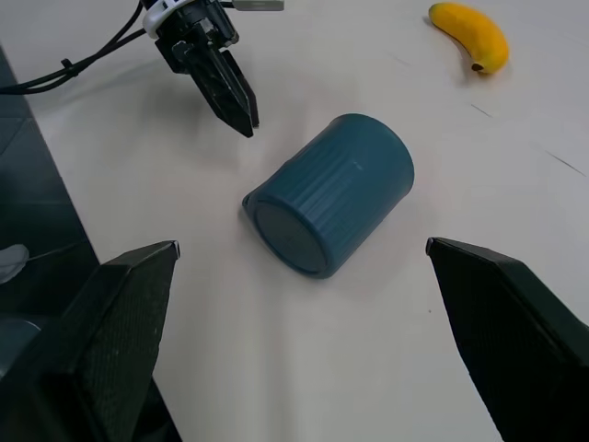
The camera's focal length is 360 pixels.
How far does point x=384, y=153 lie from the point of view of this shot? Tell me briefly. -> The camera is 241 mm from point x=384, y=153.
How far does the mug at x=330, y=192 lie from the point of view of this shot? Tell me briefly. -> The camera is 223 mm from the mug at x=330, y=192.
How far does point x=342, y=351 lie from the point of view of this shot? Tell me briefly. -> The camera is 232 mm from point x=342, y=351.
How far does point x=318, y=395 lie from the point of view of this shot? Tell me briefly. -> The camera is 218 mm from point x=318, y=395.
